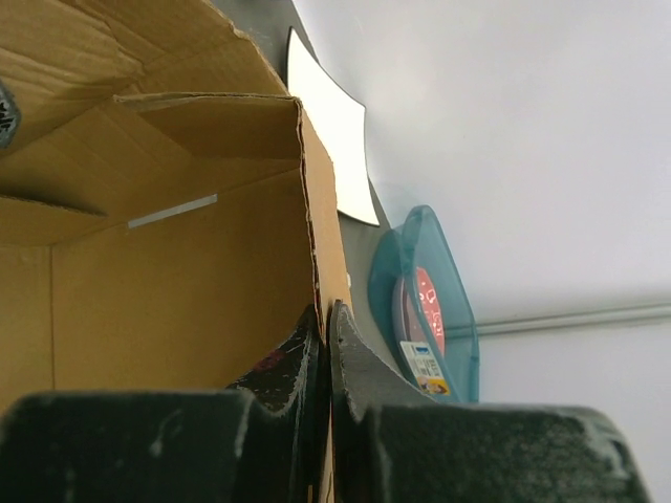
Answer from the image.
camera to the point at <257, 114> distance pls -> 5.7 inches
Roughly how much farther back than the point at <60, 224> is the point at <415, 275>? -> 14.7 inches
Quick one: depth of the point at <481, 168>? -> 26.9 inches
